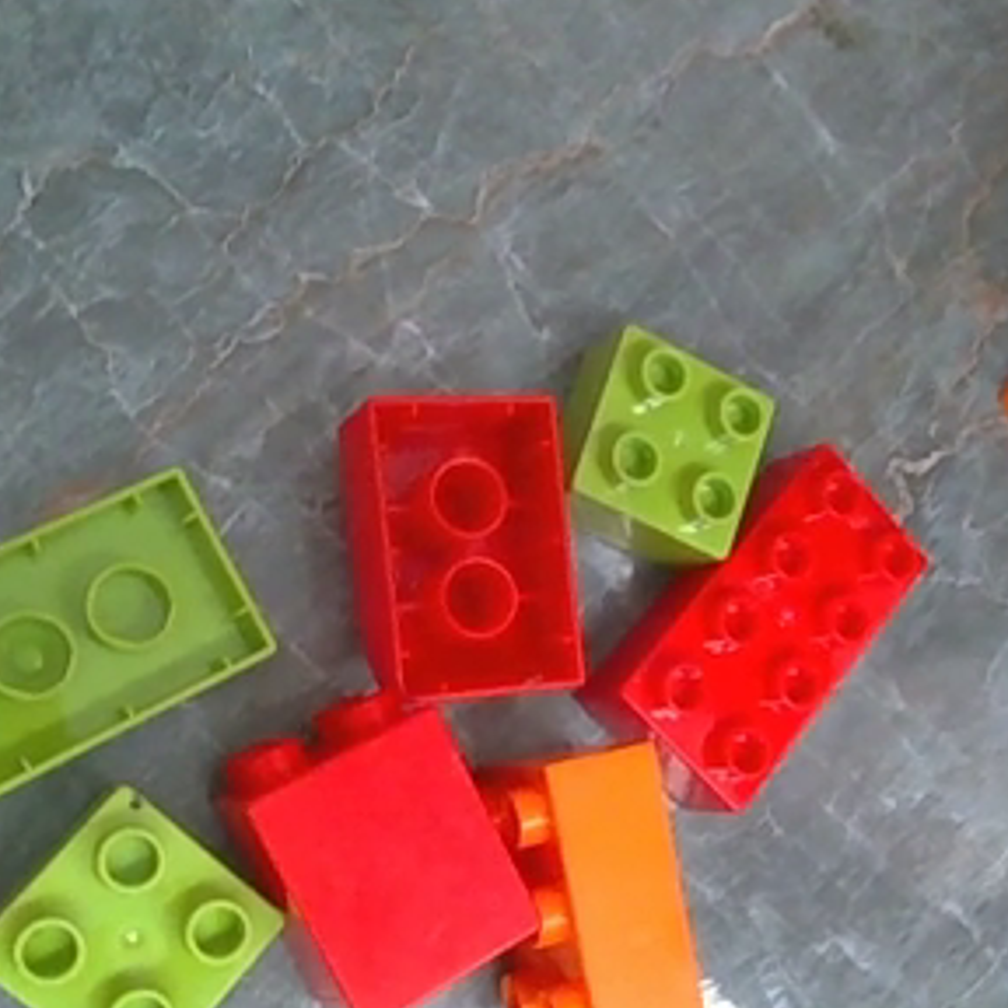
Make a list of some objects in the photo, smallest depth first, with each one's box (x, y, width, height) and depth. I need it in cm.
1. red toy brick: [340, 396, 244, 304], 22.4 cm
2. green toy brick: [567, 329, 207, 235], 23.7 cm
3. red toy brick: [584, 444, 344, 368], 24.2 cm

